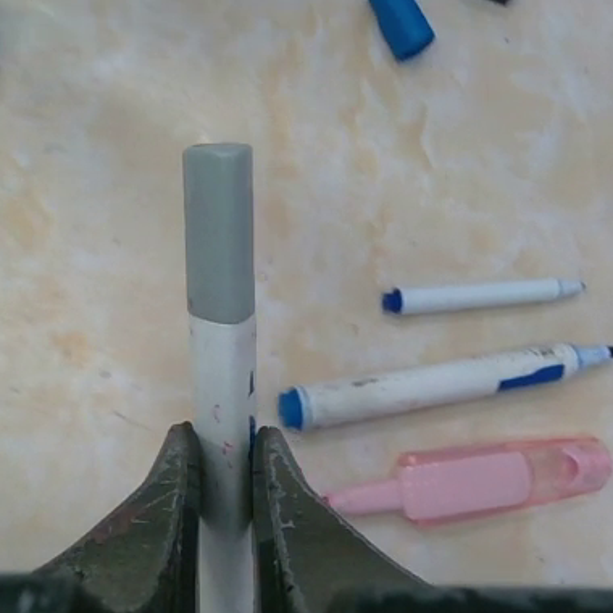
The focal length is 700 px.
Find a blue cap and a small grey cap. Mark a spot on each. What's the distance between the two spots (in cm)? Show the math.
Blue cap: pixel (405, 28), depth ≈ 27.0 cm
Small grey cap: pixel (220, 286), depth ≈ 12.2 cm
Gap across the image ≈ 13.2 cm
Depth gap = 27.0 − 12.2 = 14.8 cm
Total distance = √(gap across the image² + depth gap²) = √(13.2² + 14.8²) = 19.8 cm
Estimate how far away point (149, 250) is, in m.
0.251
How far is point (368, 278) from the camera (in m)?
0.265
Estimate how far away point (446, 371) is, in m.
0.253
